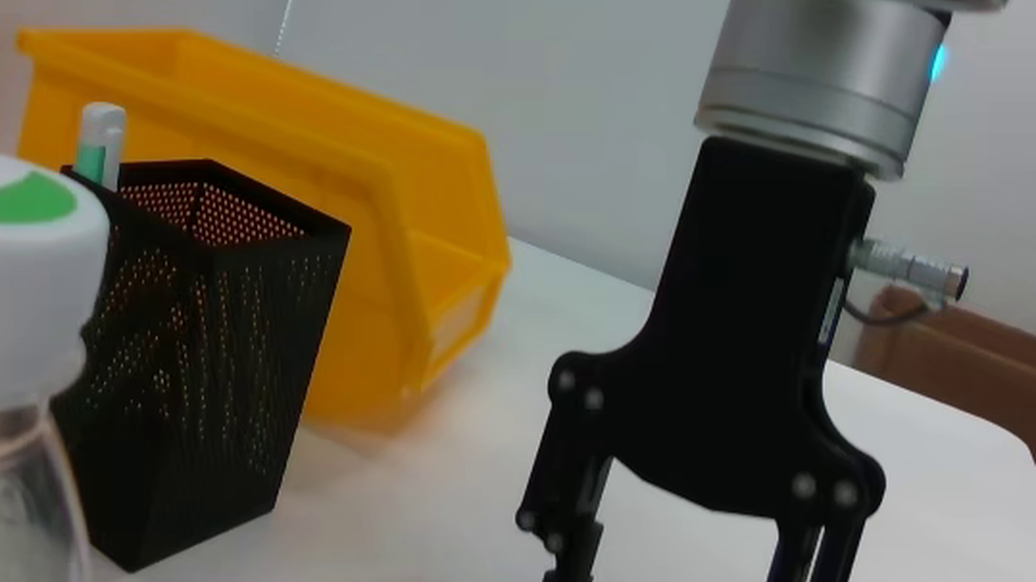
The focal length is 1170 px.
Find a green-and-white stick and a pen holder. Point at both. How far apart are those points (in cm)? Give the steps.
Green-and-white stick: pixel (100, 143), depth ≈ 38.6 cm
Pen holder: pixel (200, 344), depth ≈ 35.6 cm
Gap in the image plane ≈ 7.2 cm
Depth gap = 38.6 - 35.6 = 3.0 cm
Straight-line distance = √(gap in the image plane² + depth gap²) = √(7.2² + 3.0²) = 7.8 cm
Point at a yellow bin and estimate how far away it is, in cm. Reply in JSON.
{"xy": [346, 171], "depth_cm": 47.1}
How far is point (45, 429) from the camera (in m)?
0.136
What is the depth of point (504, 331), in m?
0.685
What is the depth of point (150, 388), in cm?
35.9
